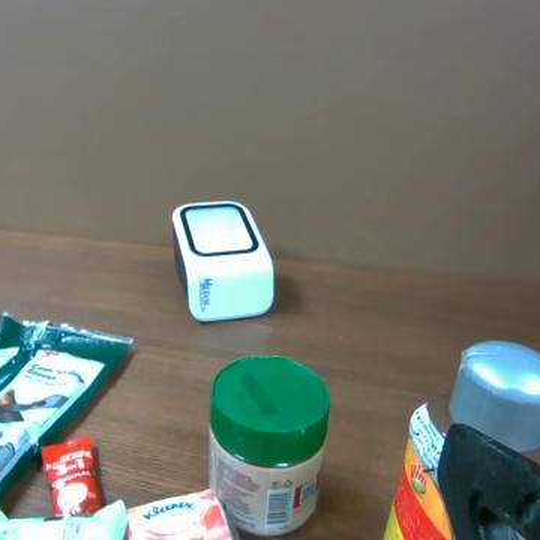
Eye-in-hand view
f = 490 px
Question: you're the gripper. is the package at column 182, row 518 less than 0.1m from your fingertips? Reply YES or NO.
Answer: NO

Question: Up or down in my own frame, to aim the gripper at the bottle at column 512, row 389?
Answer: down

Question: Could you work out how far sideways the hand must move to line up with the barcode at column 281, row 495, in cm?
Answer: right by 4.0

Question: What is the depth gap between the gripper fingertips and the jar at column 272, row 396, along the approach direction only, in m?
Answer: 0.143

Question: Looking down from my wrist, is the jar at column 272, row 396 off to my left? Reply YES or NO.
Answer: NO

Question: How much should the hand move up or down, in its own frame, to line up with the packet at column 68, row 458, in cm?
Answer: down by 17.5

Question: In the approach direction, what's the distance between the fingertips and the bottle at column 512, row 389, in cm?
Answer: 6.6

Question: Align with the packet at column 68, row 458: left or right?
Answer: left

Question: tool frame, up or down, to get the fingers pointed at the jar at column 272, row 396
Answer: down

